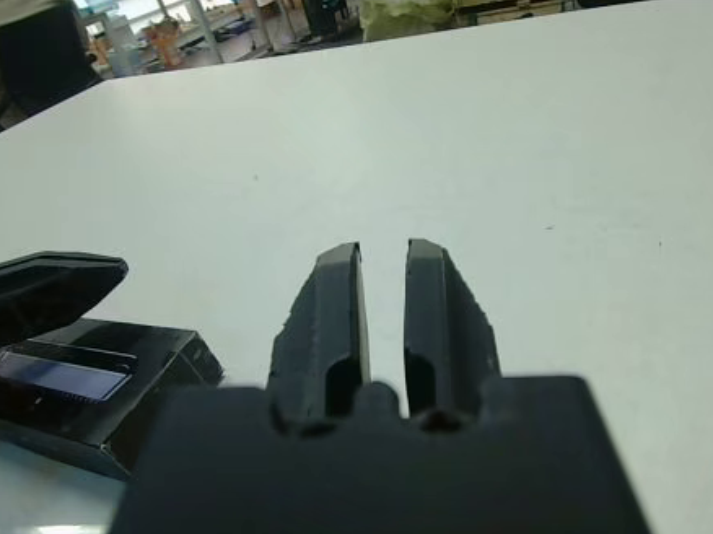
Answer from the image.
Does the camera see the seated person @ column 7, row 15 from a shorter distance than the case @ column 98, row 388? (Y/N)
Answer: N
Which lies at a shorter distance from the camera: pixel column 494, row 82 or pixel column 59, row 70?
Answer: pixel column 494, row 82
Pixel column 228, row 21: more than 6 m from the lens or not? (Y/N)
Answer: N
Is pixel column 135, row 365 nearer than 0.3 m to the camera or not? (Y/N)
Answer: Y
i need the depth for pixel column 642, row 205
Use m.
Answer: 0.224
Does pixel column 503, row 355 lie beyond 0.3 m of the camera? (Y/N)
Answer: N
I'm wondering how far the seated person @ column 7, row 15 is from the case @ column 98, row 388. Use m.
Answer: 2.420
